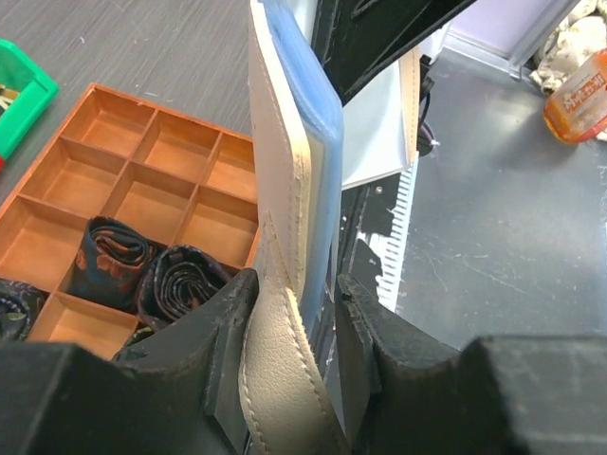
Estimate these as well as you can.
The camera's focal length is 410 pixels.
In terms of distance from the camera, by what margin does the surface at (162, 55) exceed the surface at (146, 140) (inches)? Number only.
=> 4
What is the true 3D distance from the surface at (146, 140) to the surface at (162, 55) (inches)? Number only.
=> 7
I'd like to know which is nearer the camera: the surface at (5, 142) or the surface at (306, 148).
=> surface at (306, 148)
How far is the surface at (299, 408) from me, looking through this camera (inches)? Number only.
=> 4
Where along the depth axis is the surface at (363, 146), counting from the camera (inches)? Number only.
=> 7
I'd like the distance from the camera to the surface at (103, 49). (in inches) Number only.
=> 23
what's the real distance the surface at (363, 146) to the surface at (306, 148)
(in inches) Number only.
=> 4
